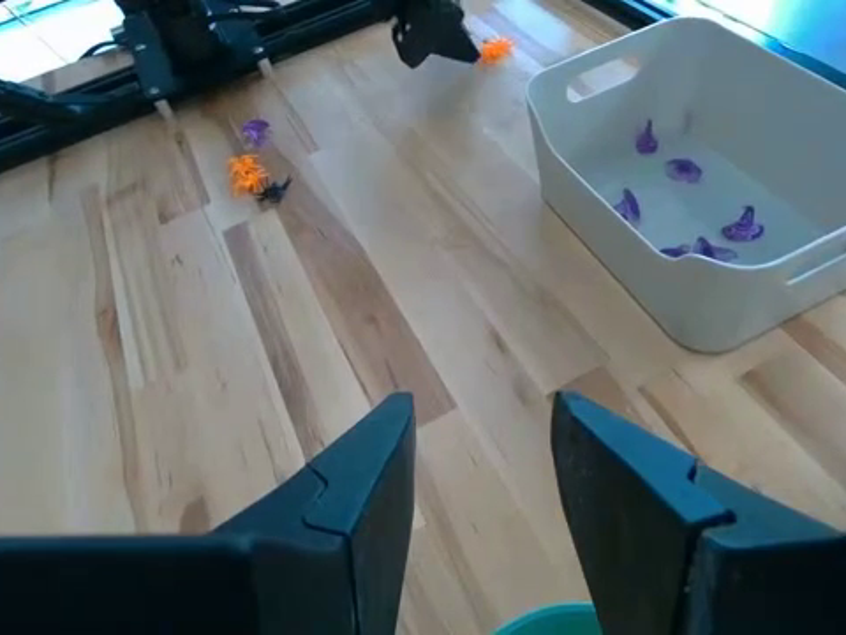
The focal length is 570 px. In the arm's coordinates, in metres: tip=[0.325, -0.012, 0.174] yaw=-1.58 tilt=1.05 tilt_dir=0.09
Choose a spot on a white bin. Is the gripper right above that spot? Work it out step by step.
White bin: at (808, 156)
Where the gripper would land: (538, 621)
Error right in the image: about 0.188 m
Error up in the image: about 0.233 m
Image right, in the arm's axes = (cos(yaw), sin(yaw)) = (cos(-1.58), sin(-1.58)) = (-0.009, -1.000)
Image up, in the arm's axes = (-sin(yaw), cos(yaw)) = (1.000, -0.009)
Move = error right * image right + error up * image up = 0.188 * (-0.009, -1.000) + 0.233 * (1.000, -0.009) = (0.231, -0.190) m
New position = tip + move = (0.325, -0.012) + (0.231, -0.190) = (0.556, -0.202) m
Length of the move = sqrt(0.231^2 + (-0.190)^2) = 0.299 m
Lined up (within 0.02 m)? 0.299 >= 0.02, so no
